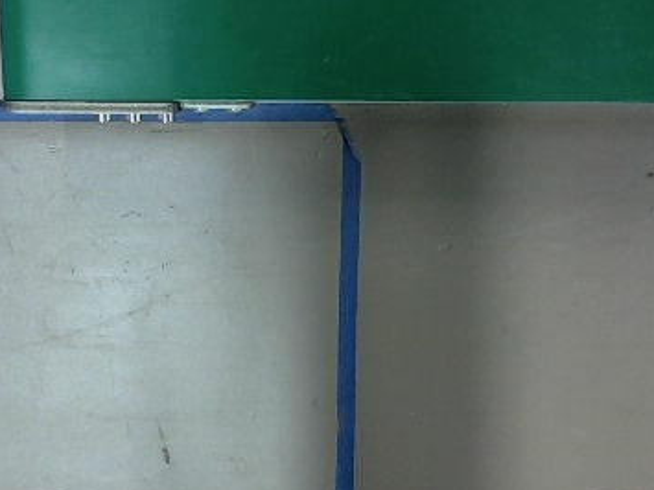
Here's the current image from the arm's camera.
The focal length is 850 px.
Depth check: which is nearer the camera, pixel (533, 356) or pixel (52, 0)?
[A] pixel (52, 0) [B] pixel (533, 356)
[A]

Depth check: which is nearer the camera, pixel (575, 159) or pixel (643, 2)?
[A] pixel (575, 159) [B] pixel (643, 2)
[B]

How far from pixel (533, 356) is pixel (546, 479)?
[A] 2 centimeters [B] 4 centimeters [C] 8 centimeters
[C]

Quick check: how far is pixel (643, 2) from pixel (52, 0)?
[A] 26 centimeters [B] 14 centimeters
[A]

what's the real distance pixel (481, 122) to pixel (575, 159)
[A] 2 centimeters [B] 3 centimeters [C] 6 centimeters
[C]

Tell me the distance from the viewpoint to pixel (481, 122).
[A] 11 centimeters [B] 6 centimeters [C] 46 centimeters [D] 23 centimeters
[C]

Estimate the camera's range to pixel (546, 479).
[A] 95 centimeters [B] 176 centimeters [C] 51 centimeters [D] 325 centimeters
[C]

